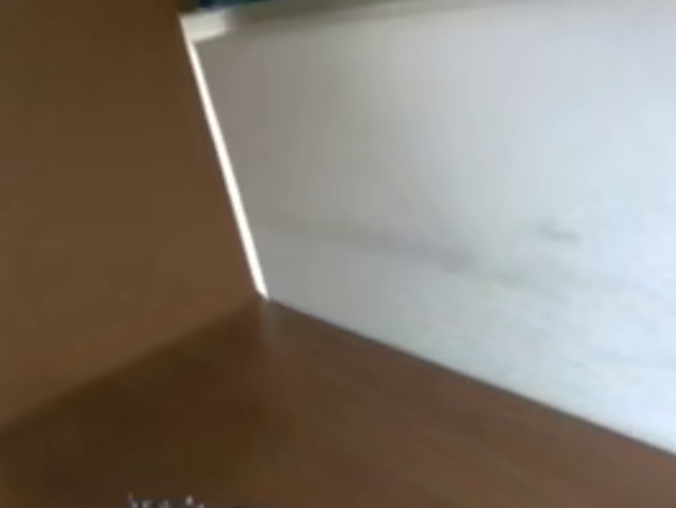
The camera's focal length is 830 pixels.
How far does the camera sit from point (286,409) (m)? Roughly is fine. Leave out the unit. 0.87
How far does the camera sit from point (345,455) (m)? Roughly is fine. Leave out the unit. 0.77
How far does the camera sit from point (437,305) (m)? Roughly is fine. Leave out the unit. 0.86
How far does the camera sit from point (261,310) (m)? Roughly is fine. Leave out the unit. 1.12
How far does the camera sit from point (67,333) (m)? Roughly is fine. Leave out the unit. 0.97
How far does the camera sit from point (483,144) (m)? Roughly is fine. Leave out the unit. 0.72
